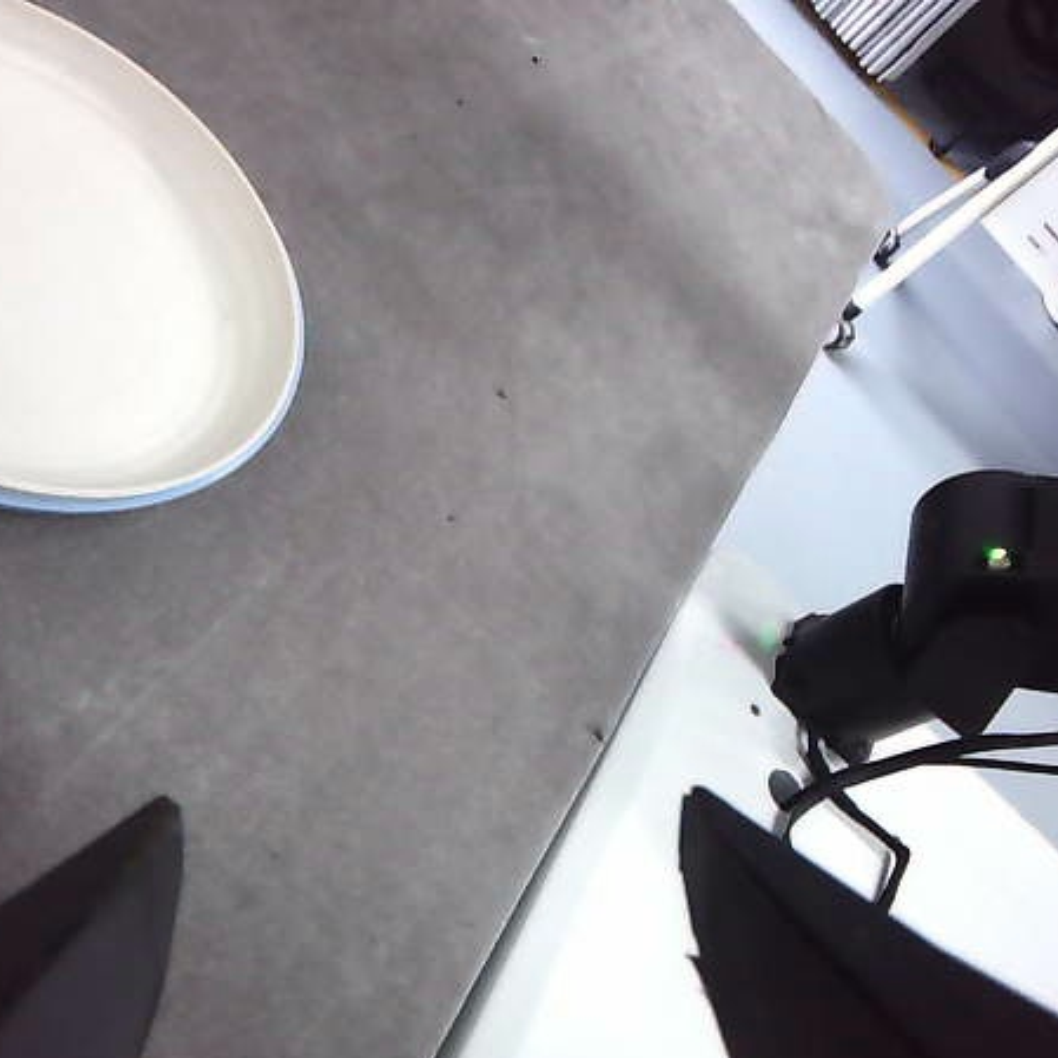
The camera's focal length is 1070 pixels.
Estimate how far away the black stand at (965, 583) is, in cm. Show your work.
Real size ≈ 8.7 cm
Opposite edges: (937, 483), (1001, 707)
Apparent size = √((1001 - 937)² + (707 - 483)²) = 233 px
Depth = focal length × real size / apparent size = 1070 × 8.7 / 233 = 40.0 cm
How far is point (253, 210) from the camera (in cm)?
42.0
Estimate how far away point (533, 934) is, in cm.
37.6
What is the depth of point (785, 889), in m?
0.10
